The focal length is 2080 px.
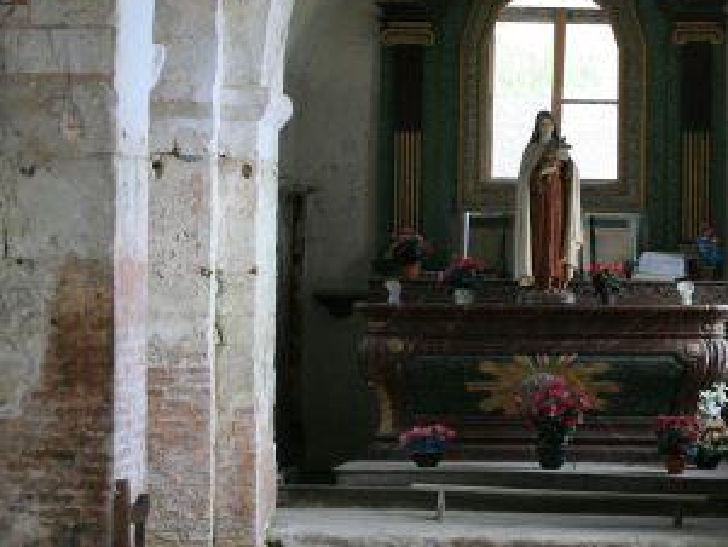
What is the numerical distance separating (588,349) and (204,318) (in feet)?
16.8

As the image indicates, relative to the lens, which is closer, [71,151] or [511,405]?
[71,151]

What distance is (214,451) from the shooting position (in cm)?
1330

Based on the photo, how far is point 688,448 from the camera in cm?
1598

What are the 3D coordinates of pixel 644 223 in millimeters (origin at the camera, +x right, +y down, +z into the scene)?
(2694, -475, 19887)

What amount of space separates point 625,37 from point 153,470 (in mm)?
8697

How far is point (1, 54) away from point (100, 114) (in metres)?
0.53

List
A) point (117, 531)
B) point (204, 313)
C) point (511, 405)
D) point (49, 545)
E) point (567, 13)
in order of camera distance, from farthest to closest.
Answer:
point (567, 13), point (511, 405), point (204, 313), point (49, 545), point (117, 531)

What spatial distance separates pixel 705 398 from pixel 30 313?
26.7ft

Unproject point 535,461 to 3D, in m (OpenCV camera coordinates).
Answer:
(1.39, 1.52, 16.86)

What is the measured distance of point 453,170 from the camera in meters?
20.3

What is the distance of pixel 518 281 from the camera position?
1752 centimetres

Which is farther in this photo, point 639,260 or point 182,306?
point 639,260

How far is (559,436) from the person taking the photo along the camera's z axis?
16059 mm

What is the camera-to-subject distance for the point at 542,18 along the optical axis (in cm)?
2033

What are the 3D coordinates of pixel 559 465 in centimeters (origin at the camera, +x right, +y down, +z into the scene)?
(152, 149, 1613)

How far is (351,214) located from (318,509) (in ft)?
17.2

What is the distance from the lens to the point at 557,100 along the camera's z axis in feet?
66.4

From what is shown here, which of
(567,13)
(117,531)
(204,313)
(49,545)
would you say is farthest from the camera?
(567,13)

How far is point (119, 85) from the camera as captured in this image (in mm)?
9630

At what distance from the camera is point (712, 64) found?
1996 centimetres

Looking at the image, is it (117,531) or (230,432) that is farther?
(230,432)

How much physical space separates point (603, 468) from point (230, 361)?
158 inches
